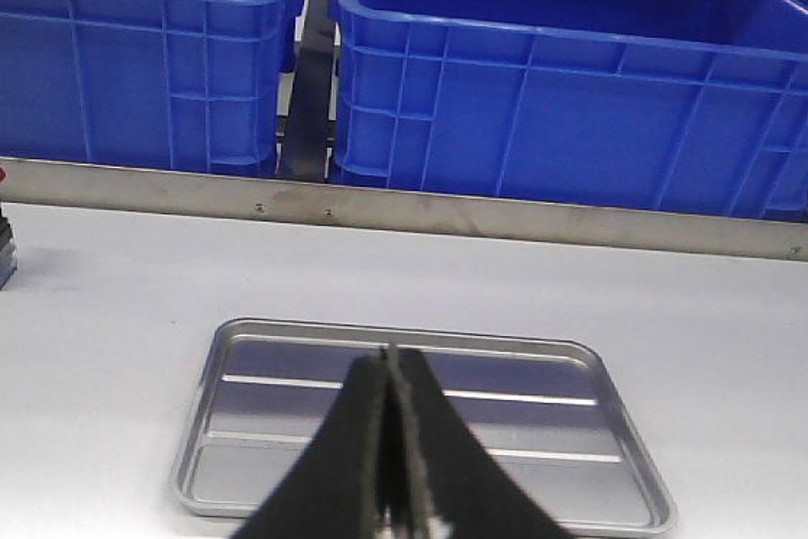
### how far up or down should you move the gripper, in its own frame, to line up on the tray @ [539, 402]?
Down by 176 millimeters.

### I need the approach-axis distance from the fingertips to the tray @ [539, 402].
Around 251 millimeters.

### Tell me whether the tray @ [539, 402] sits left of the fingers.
No.

